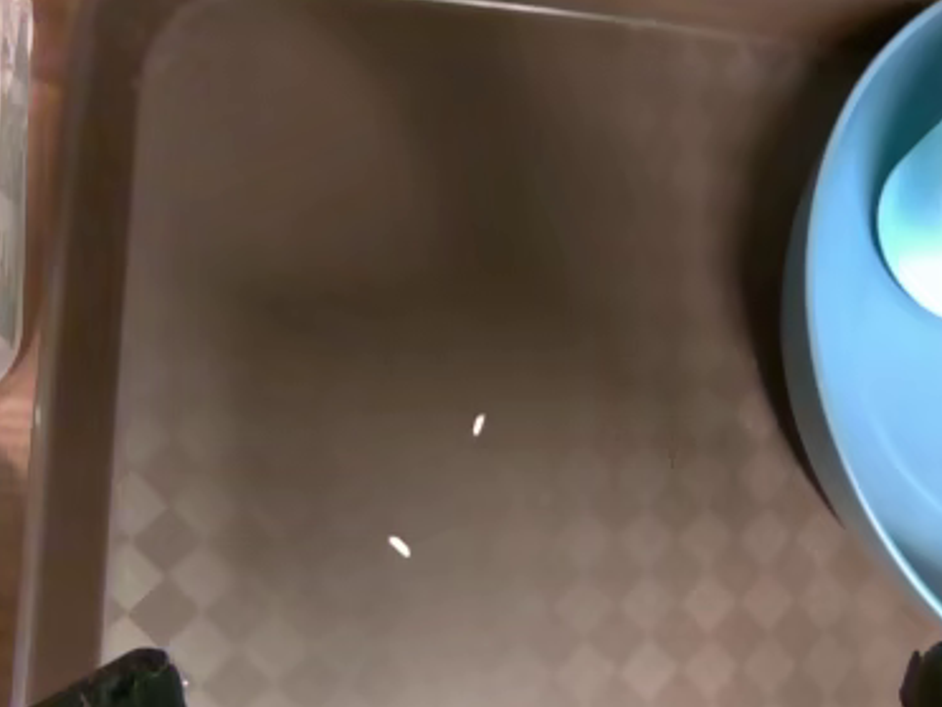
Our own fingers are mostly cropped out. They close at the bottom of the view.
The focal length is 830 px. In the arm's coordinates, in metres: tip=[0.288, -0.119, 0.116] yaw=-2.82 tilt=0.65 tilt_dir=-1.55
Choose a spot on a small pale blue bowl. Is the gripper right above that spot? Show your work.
Small pale blue bowl: at (925, 396)
Going straight down, the gripper lands at: (431, 603)
Error right in the picture ≈ 0.145 m
Error up in the picture ≈ 0.060 m
Picture right, in the arm's axes = (cos(yaw), sin(yaw)) = (cos(-2.82), sin(-2.82)) = (-0.949, -0.316)
Picture up, in the arm's axes = (-sin(yaw), cos(yaw)) = (0.316, -0.949)
Move = error right × picture right + error up × picture up = 0.145 × (-0.949, -0.316) + 0.060 × (0.316, -0.949) = (-0.119, -0.103) m
Target = tip + move = (0.288, -0.119) + (-0.119, -0.103) = (0.169, -0.222) m
Distance to move = √((-0.119)² + (-0.103)²) = 0.157 m
Lined up (within 0.02 m)? 0.157 ≥ 0.02, so no
